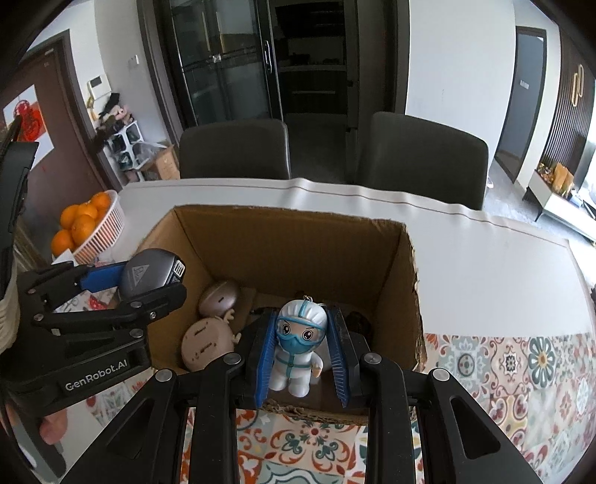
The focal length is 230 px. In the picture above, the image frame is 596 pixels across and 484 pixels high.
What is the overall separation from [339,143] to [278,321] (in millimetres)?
2329

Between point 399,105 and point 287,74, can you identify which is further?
point 287,74

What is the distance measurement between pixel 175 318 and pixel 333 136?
2.457 metres

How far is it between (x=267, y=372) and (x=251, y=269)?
20.1 centimetres

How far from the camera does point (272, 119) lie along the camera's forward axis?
0.491 meters

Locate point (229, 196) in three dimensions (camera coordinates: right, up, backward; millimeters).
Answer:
(-160, 134, -485)

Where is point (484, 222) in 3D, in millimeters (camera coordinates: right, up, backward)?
(399, 75, -379)

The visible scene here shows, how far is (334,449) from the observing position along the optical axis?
0.607 feet

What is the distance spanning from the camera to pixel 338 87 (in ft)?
7.756

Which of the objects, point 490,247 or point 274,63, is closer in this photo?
point 490,247

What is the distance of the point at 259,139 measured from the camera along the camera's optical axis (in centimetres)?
50.3

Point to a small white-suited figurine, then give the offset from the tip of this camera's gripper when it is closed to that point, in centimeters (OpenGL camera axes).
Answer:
(298, 347), offset (-0.3, -0.6, 2.8)

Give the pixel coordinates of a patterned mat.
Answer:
(522,365)

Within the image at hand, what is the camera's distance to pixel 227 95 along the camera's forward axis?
118.0 cm

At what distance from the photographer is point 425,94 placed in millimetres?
813

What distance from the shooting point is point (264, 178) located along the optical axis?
547 mm

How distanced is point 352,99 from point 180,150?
1.124 metres

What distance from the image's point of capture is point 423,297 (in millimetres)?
295

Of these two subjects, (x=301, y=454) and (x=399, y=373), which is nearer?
(x=399, y=373)
